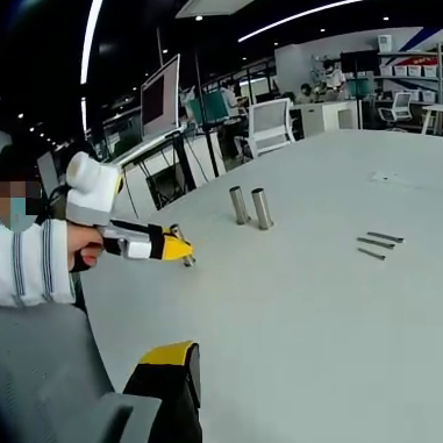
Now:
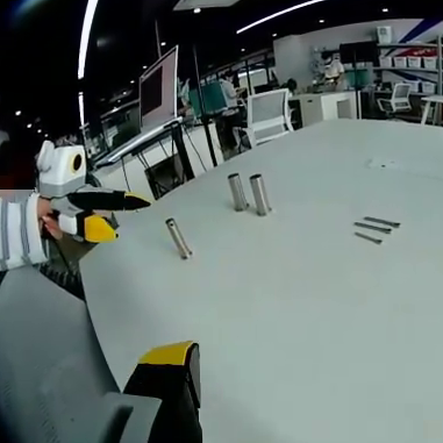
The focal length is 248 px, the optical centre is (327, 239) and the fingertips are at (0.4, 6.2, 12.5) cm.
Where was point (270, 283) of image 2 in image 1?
[273, 297]
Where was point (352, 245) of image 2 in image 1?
[354, 259]
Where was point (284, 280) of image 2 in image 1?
[287, 295]
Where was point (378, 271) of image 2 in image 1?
[381, 287]
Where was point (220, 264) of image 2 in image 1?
[223, 277]
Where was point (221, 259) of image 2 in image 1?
[224, 272]
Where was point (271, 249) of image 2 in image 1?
[273, 263]
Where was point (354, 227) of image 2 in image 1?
[357, 242]
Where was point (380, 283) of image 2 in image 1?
[383, 298]
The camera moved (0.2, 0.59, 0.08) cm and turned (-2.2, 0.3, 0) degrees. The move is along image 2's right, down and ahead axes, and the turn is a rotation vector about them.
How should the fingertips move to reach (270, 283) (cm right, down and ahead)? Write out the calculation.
In image 1: (273, 297)
Lens distortion: small
Corrected for the turn = (273, 297) rotated by (2.2, -0.3, 0) degrees = (272, 287)
Disparity in y = 287 - 283 = 4 px, too small to triangulate
Estimated depth ≈ 26.3 cm
Right of the camera ≈ -6.3 cm
Down from the camera ≈ 4.8 cm
Offset = (right, down, depth) - fingertips = (-6.3, 4.8, 26.3) - (0.4, 6.2, 12.5) = (-6.7, -1.4, 13.8) cm
Between the fingers? no
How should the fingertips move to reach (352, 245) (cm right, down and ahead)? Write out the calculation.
In image 1: (354, 259)
Lens distortion: small
Corrected for the turn = (354, 259) rotated by (2.2, -0.3, 0) degrees = (353, 249)
Disparity in y = 249 - 245 = 4 px, too small to triangulate
Estimated depth ≈ 30.3 cm
Right of the camera = (x - centre x) · depth / focal length = (352 - 327) · 30.3 / 248 = 3.1 cm
Down from the camera = (y - centre y) · depth / focal length = (245 - 239) · 30.3 / 248 = 0.7 cm
Offset = (right, down, depth) - fingertips = (3.1, 0.7, 30.3) - (0.4, 6.2, 12.5) = (2.7, -5.5, 17.8) cm
Between the fingers? no
